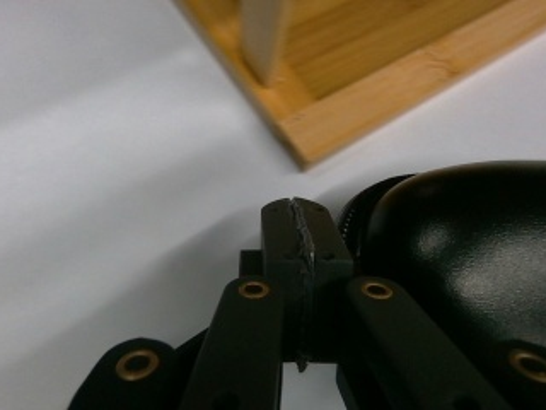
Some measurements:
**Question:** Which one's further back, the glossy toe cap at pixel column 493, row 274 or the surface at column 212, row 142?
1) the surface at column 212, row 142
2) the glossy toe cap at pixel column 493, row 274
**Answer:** 1

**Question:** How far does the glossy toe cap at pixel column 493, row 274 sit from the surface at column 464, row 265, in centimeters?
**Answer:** 0.6 centimeters

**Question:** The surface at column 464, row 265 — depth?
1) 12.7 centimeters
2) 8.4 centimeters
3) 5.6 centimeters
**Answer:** 2

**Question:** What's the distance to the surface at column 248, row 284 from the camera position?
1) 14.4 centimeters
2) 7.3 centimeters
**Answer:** 2

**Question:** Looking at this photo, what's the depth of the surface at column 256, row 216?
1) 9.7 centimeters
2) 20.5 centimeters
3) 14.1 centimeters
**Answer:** 3

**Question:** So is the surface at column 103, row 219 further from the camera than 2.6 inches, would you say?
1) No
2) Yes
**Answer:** 2

